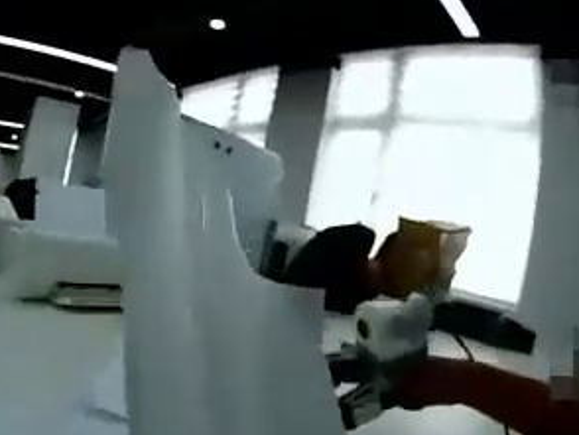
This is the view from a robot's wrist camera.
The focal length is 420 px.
The surface at (530, 184) lies at a distance from the printer at (28, 256) of about 2.7m.
The distance from the camera to the printer at (28, 256) comes out to 0.8m.
The nearer to the camera, of the surface at (530, 184) and the surface at (402, 77), is the surface at (530, 184).
Ranking the surface at (335, 341) and the surface at (75, 158) by depth, the farther comes out as the surface at (75, 158).
The range from the camera to the surface at (450, 109) is 2.9m.
In this photo, of the surface at (363, 54) and the surface at (385, 341), the one closer to the camera is the surface at (385, 341).
